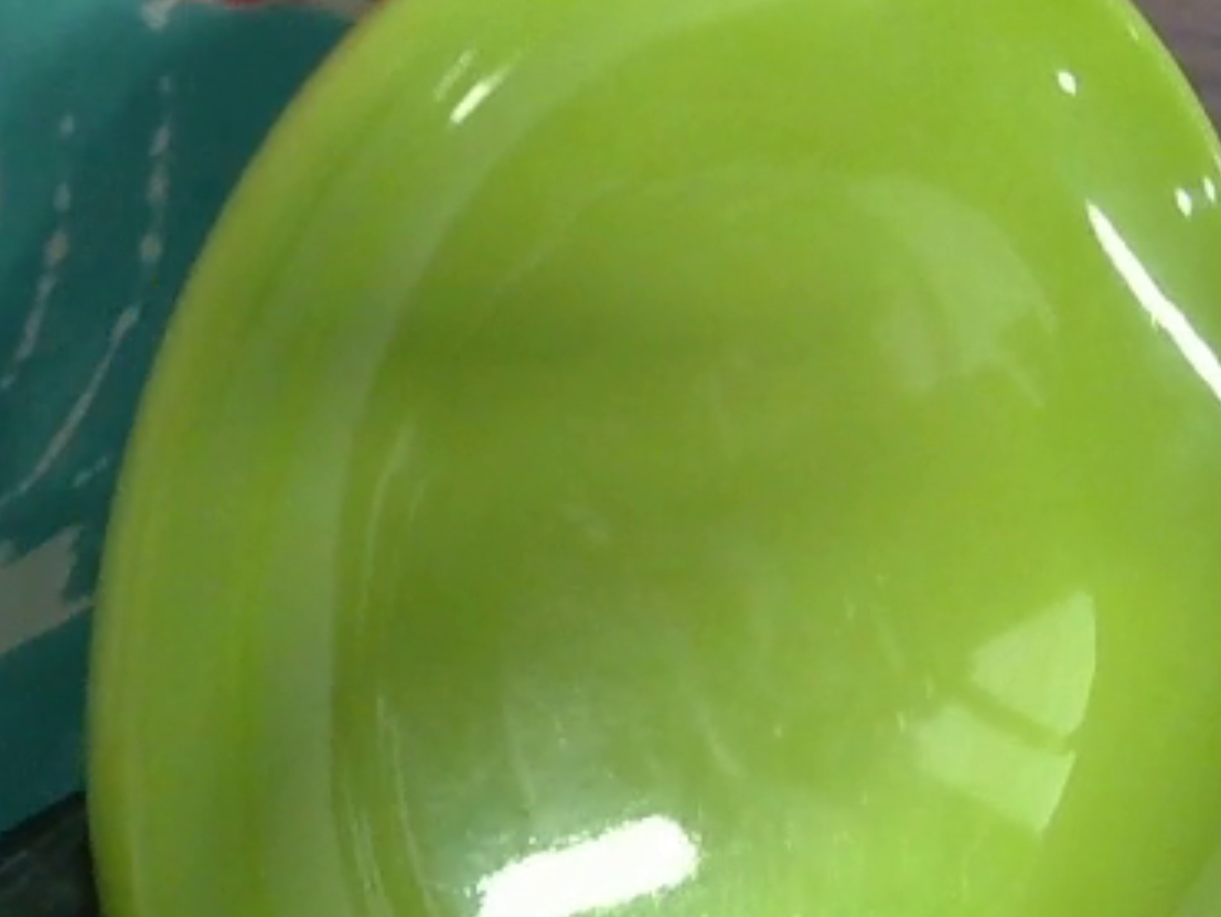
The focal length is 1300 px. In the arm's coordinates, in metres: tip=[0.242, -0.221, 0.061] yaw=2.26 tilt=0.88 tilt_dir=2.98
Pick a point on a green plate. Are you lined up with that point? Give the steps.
Green plate: pixel (696, 647)
Spot straight below the gripper: (554, 786)
Error right in the picture ≈ 0.017 m
Error up in the picture ≈ 0.012 m
Picture right, in the arm's axes = (cos(yaw), sin(yaw)) = (cos(2.26), sin(2.26)) = (-0.636, 0.772)
Picture up, in the arm's axes = (-sin(yaw), cos(yaw)) = (-0.772, -0.636)
Move = error right × picture right + error up × picture up = 0.017 × (-0.636, 0.772) + 0.012 × (-0.772, -0.636) = (-0.020, 0.005) m
New position = tip + move = (0.242, -0.221) + (-0.020, 0.005) = (0.222, -0.216) m
Distance to move = √((-0.020)² + 0.005²) = 0.021 m
Lined up (within 0.02 m)? 0.021 ≥ 0.02, so no
